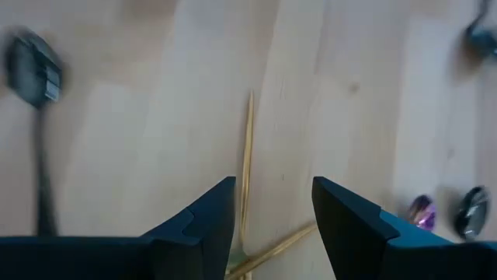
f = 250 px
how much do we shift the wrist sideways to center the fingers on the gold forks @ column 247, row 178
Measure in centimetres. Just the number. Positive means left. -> 1.3
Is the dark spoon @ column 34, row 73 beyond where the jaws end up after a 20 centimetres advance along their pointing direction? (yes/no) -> no
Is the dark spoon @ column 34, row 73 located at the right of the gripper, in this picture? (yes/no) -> no
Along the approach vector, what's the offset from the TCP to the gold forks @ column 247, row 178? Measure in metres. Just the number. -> 0.096
